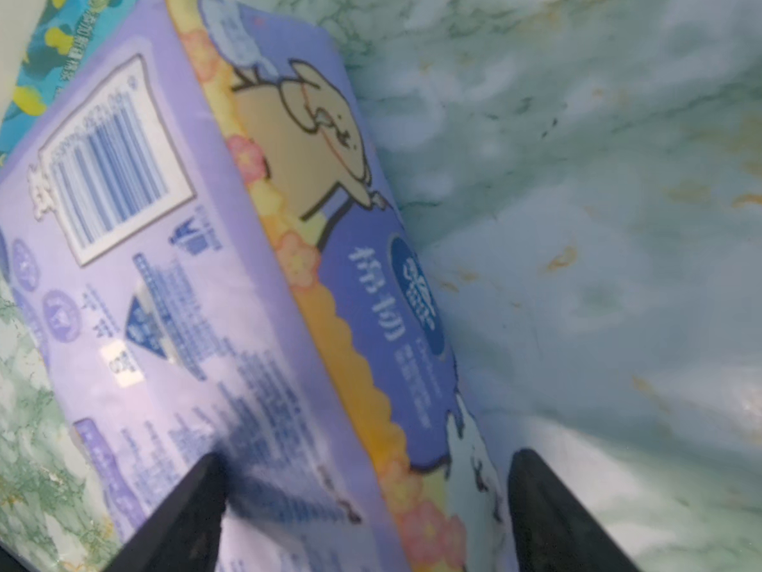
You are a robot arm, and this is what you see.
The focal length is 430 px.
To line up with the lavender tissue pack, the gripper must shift left.
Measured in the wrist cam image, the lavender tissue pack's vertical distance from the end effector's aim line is 5.4cm up.
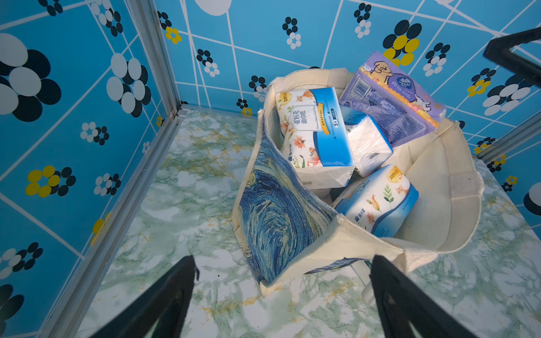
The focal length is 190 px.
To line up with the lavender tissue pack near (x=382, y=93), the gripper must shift right.
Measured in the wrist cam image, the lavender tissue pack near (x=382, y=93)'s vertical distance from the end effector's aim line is 4.2cm up.
